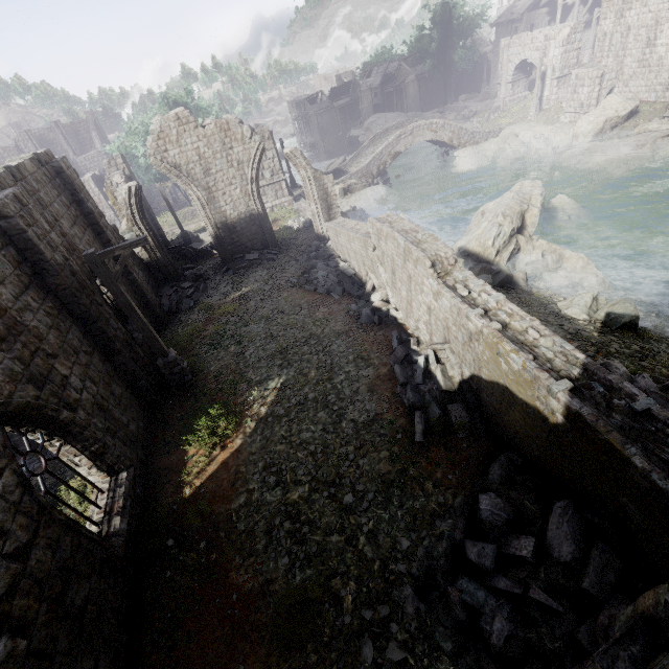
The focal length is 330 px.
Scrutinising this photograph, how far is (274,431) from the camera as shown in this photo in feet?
27.7

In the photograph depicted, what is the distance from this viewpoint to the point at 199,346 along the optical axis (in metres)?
13.0

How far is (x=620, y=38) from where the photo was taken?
27.2 m

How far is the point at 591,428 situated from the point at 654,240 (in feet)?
61.9

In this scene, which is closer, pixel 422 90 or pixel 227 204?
pixel 227 204

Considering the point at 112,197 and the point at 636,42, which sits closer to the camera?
the point at 112,197

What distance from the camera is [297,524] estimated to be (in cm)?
640

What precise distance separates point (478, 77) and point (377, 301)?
6596cm

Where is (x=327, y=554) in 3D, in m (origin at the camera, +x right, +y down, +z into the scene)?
(-0.12, 3.84, 5.84)

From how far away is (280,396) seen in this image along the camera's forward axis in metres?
9.39

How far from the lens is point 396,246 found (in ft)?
31.2

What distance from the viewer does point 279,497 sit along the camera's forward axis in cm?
697

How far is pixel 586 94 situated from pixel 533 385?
36.9 metres

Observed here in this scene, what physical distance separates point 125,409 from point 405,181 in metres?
34.3

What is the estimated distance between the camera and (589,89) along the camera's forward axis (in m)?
28.4

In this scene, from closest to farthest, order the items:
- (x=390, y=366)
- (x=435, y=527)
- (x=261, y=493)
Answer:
(x=435, y=527), (x=261, y=493), (x=390, y=366)

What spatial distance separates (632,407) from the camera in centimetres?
421

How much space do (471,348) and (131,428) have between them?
28.1 ft

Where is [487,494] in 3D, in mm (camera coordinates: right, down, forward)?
(2445, 2561, 5340)

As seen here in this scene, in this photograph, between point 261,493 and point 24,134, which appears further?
point 24,134

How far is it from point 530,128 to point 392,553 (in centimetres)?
4009

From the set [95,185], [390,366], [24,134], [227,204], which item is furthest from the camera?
[24,134]

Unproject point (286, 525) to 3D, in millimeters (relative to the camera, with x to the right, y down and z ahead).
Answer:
(-913, 3662, 6422)
